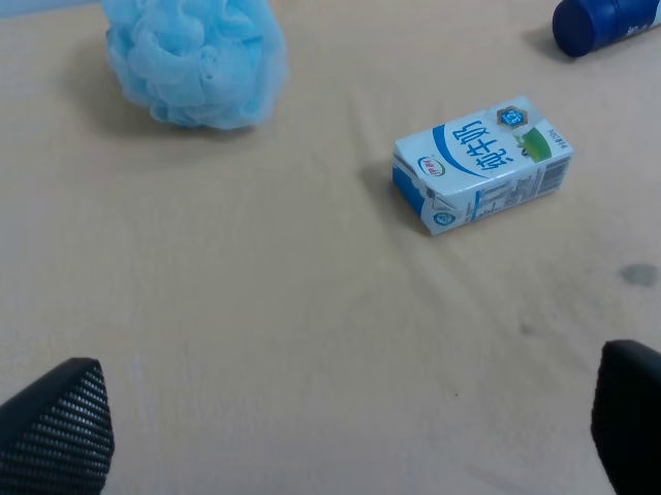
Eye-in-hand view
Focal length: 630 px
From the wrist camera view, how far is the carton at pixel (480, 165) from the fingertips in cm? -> 33.6 centimeters.
